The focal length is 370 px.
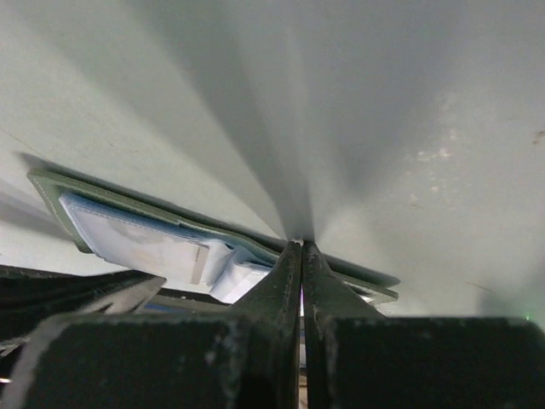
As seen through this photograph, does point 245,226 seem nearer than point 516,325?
No

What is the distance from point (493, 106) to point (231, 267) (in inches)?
5.25

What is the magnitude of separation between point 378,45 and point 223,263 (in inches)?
5.30

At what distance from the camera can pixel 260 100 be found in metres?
0.08

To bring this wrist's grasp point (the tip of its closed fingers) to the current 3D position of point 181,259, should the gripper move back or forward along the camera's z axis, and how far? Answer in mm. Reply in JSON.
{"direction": "forward", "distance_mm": 33}

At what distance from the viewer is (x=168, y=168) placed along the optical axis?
11.9 centimetres

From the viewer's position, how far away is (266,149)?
96 millimetres

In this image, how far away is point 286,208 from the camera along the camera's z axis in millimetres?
122

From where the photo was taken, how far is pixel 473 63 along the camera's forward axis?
0.190 feet

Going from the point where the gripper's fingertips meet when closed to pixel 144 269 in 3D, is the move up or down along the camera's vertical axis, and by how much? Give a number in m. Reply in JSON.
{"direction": "down", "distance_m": 0.020}

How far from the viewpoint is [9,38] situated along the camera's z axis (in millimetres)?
85

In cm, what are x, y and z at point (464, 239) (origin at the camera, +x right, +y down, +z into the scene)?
(6.0, 1.1, 10.9)

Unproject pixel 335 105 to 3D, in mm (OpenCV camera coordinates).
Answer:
(13, -21, 75)

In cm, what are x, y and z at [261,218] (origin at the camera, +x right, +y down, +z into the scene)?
(-0.4, 0.5, 13.5)

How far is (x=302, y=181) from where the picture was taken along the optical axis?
104 mm

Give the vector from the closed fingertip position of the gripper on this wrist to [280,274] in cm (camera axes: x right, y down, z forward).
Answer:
(-1.0, 0.2, -4.4)

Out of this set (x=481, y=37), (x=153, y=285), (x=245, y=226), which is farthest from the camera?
(x=153, y=285)

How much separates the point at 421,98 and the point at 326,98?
19 mm

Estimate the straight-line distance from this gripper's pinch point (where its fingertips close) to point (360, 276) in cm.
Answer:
3.5

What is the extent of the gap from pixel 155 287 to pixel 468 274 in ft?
0.65

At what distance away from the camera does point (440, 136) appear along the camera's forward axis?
0.07m

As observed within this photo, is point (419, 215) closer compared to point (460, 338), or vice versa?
point (460, 338)

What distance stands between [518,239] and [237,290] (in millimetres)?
135

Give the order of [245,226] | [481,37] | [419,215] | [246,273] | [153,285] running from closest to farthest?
[481,37] → [419,215] → [245,226] → [246,273] → [153,285]

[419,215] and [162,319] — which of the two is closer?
[162,319]

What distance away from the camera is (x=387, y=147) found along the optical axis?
82 mm

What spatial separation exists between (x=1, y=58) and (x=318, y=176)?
0.08 meters
